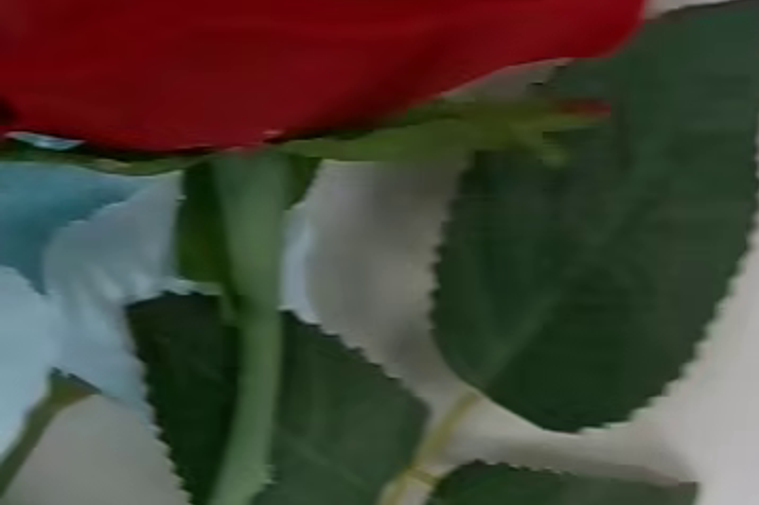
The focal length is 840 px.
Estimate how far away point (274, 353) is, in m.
0.099
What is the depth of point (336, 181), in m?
0.130
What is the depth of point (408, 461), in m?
0.126
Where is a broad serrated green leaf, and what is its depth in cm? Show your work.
Location: (598, 285)
Endpoints: (505, 404), (717, 5)
Size in the image = sqrt((717 - 505)**2 + (404 - 5)**2) = 452 px
Real size ~ 6.6 cm
Depth = focal length * real size / size in the image = 840 * 6.6 / 452 = 12.3 cm
